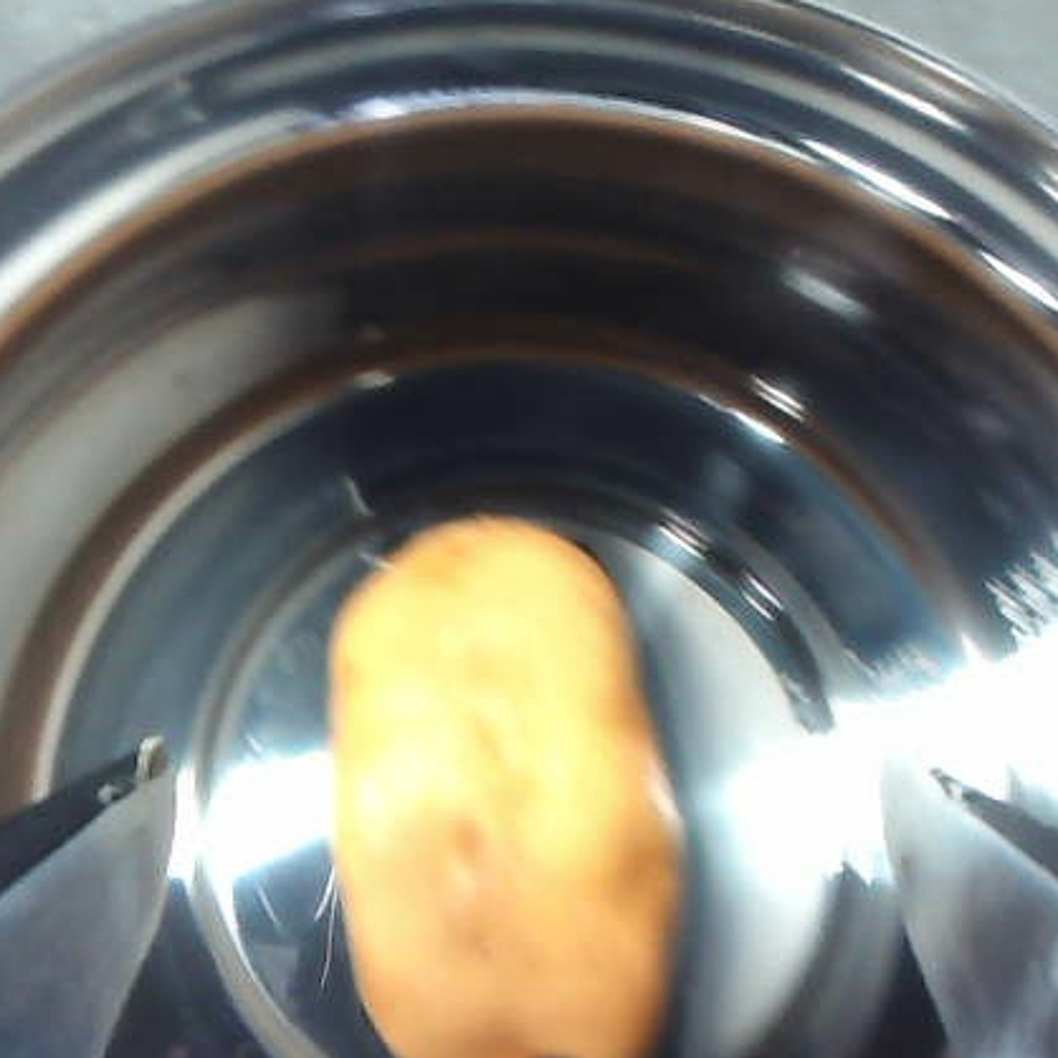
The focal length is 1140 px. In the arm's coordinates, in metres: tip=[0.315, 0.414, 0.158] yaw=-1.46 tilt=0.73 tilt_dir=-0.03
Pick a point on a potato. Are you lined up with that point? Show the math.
Potato: pixel (507, 823)
Going straight down, the gripper lands at: (497, 819)
Offset right in the picture ≈ 0.002 m
Offset up in the picture ≈ -0.001 m
Picture right, in the arm's axes = (cos(yaw), sin(yaw)) = (cos(-1.46), sin(-1.46)) = (0.111, -0.994)
Picture up, in the arm's axes = (-sin(yaw), cos(yaw)) = (0.994, 0.111)
Move = offset right · picture right + offset up · picture up = 0.002 · (0.111, -0.994) + (-0.001) · (0.994, 0.111) = (-0.001, -0.002) m
New position = tip + move = (0.315, 0.414) + (-0.001, -0.002) = (0.314, 0.412) m
Length of the move = √((-0.001)² + (-0.002)²) = 0.002 m
Lined up (within 0.02 m)? 0.002 < 0.02, so yes
